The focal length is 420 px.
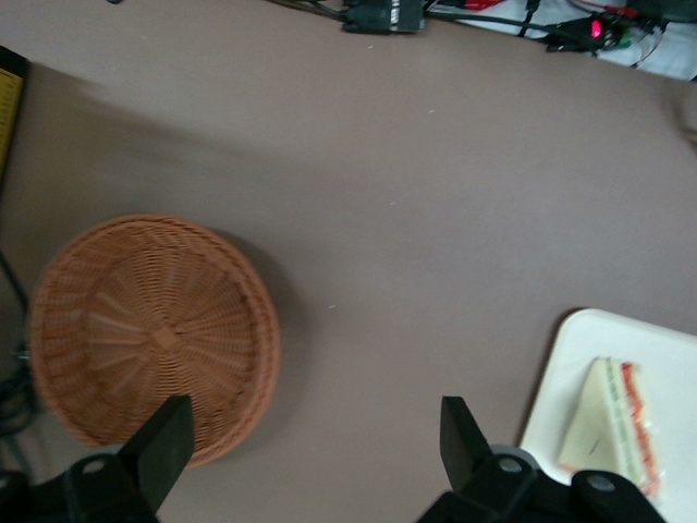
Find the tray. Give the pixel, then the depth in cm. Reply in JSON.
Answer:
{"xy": [550, 381], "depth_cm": 49.2}

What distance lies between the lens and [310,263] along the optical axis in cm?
50.7

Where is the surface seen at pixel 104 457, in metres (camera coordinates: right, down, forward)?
(-0.064, 0.049, 0.109)

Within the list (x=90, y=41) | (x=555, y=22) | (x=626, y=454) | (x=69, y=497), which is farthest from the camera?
(x=90, y=41)

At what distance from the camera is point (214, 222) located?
51.2cm

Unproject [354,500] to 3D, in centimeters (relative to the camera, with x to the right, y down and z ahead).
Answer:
(0.4, 29.1, 52.3)

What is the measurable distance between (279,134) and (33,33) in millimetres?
328

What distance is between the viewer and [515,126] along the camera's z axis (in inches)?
18.91

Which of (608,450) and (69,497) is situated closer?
(69,497)

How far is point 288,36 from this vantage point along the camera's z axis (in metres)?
0.49

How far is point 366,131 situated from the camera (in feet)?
1.62

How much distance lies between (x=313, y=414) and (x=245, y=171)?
1.006 feet

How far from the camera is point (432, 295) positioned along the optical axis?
49.9 cm

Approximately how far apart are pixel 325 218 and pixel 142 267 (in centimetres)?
22.9

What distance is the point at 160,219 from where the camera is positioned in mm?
456

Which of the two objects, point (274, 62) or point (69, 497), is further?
point (274, 62)

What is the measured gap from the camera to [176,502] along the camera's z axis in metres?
0.54

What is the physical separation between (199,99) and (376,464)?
19.38 inches
